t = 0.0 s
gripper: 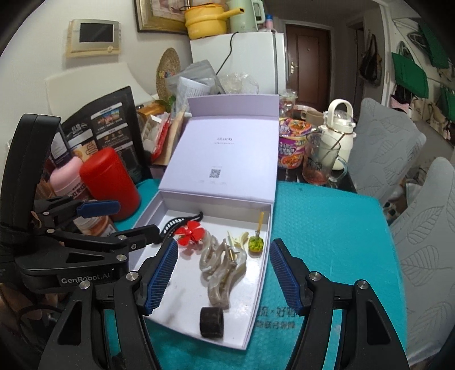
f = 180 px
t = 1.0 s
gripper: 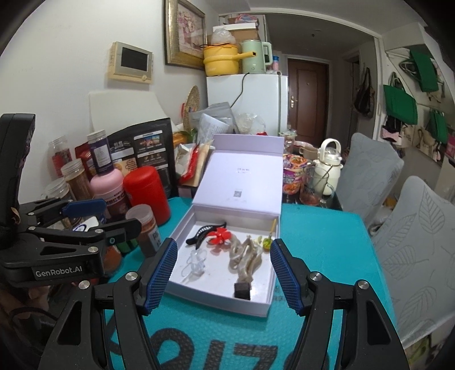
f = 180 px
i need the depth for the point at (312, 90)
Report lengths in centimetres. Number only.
291.6
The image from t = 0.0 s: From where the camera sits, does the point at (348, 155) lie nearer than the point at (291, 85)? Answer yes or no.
yes
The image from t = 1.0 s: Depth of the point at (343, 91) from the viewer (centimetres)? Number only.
217.7
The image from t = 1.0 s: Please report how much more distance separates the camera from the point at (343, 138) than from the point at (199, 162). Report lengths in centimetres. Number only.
199.5
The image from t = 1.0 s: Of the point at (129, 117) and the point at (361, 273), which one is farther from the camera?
point at (129, 117)
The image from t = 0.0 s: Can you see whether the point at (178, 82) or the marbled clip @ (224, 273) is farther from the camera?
point at (178, 82)
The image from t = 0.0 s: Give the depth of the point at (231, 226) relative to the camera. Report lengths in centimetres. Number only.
32.0
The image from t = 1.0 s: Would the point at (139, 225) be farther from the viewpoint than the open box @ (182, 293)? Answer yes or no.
no
